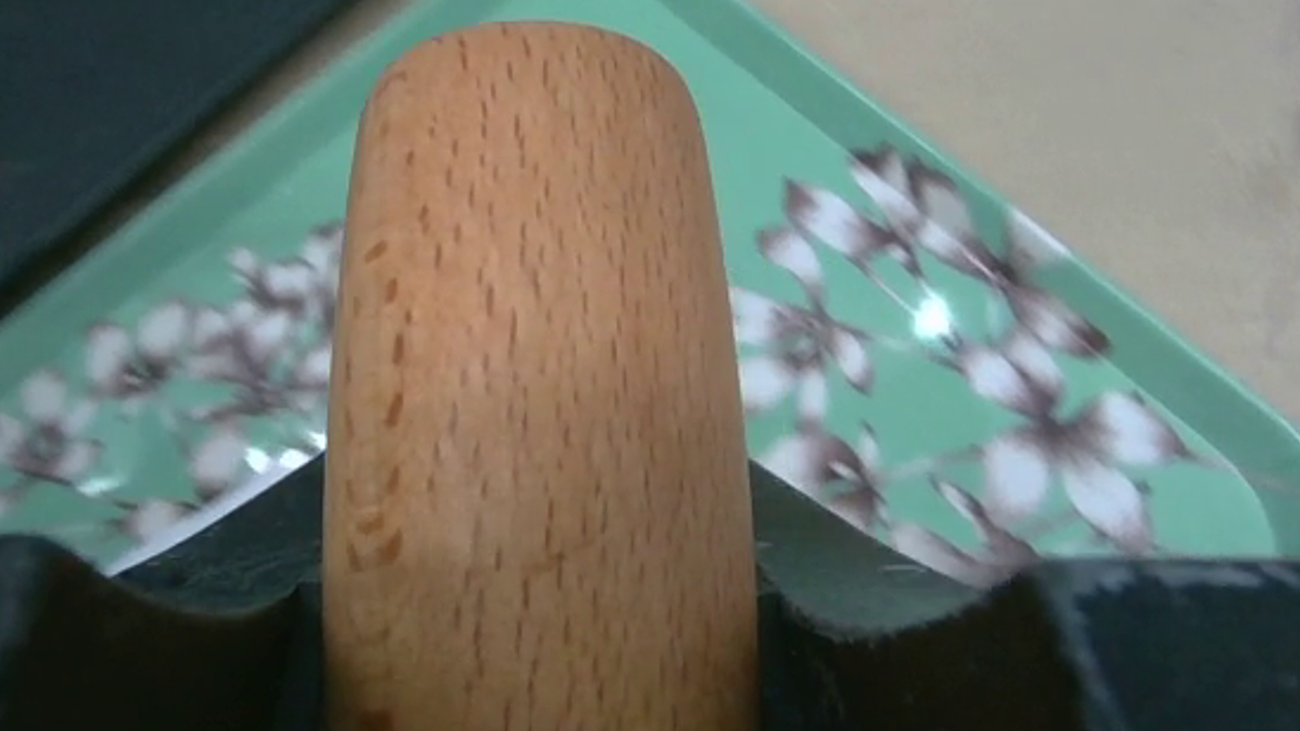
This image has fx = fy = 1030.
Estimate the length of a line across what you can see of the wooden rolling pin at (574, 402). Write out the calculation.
Actual size ~ 3.1 cm
Endpoints: (333, 402), (738, 402)
Size in pixels = 738 - 333 = 405 px
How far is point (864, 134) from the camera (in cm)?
32.2
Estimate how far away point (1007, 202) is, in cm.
30.2
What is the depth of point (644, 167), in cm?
8.7
